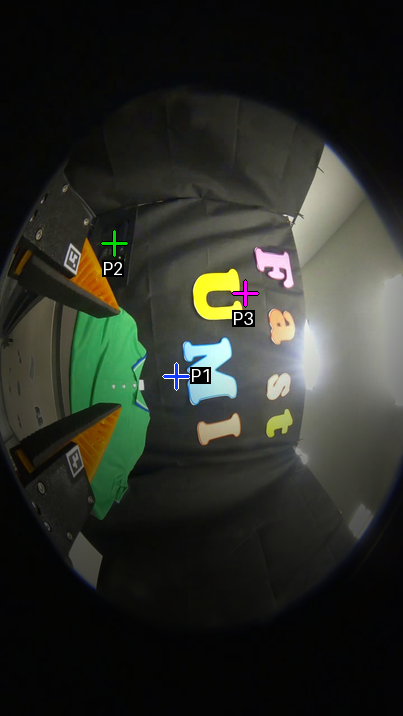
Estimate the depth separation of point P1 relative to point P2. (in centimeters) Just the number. 58
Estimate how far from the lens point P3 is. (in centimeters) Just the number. 101
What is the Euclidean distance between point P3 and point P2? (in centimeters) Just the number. 87
